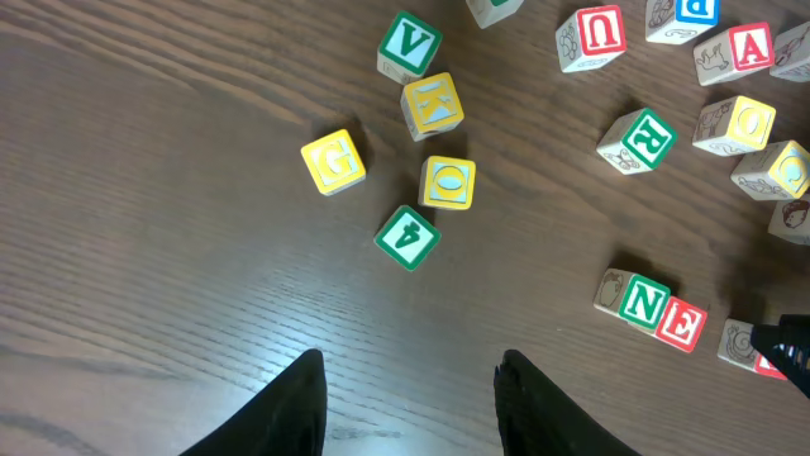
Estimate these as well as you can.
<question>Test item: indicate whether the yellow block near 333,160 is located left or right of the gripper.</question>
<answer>left</answer>
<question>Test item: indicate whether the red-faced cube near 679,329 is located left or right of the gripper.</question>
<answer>right</answer>
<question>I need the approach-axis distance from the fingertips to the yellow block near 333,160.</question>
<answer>6.5 inches</answer>
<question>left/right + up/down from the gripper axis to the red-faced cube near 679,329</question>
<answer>7.0 inches to the right; 4.1 inches down</answer>
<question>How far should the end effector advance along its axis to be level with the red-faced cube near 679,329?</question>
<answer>5.5 inches</answer>
